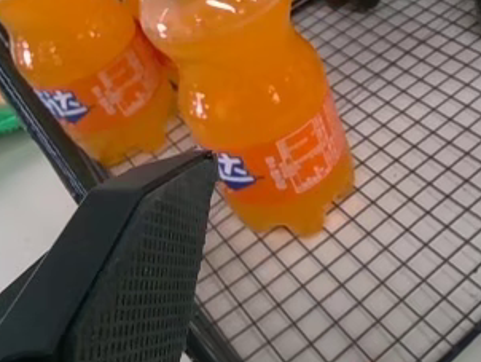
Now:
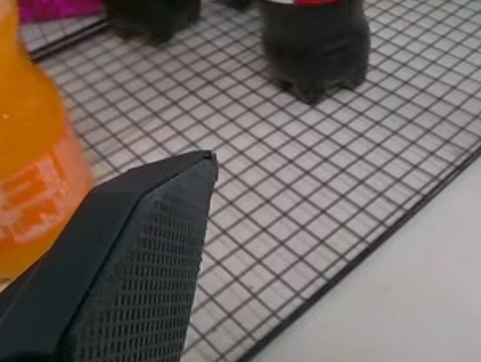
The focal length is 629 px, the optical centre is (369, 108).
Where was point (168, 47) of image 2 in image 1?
[375, 11]
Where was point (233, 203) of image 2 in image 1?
[469, 153]
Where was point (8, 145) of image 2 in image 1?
[288, 105]
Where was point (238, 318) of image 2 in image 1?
out of view
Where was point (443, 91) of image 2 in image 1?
out of view
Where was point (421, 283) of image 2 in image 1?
out of view
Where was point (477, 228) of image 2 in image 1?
out of view
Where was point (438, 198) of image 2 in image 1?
out of view
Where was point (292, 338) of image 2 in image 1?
out of view
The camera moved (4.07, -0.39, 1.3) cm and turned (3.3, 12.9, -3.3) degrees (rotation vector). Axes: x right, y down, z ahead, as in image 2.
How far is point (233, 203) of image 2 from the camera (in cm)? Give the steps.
In image 1: (469, 153)
Lens distortion: small
Without the rotation = (469, 153) rotated by (-3.3, -12.9, 3.3) degrees = (323, 191)
Parallax in x = 323 − 233 = 90 px
Pixels from centre = 323 − 369 = -46 px
Depth = (focal length × move right − pixels from centre × move ahead) / parallax = (629 × 4.07 − (-46) × 1.3) / 90 = (2560.03 − (-59.8)) / 90 = 2619.83 / 90 = 29.1 cm
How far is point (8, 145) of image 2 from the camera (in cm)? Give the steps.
In image 1: (288, 105)
Lens distortion: small
Without the rotation = (288, 105) rotated by (-3.3, -12.9, 3.3) degrees = (136, 133)
Parallax in x = 136 − 8 = 128 px
Pixels from centre = 136 − 369 = -233 px
Depth = (focal length × move right − pixels from centre × move ahead) / parallax = (629 × 4.07 − (-233) × 1.3) / 128 = (2560.03 − (-302.9)) / 128 = 2862.93 / 128 = 22.4 cm
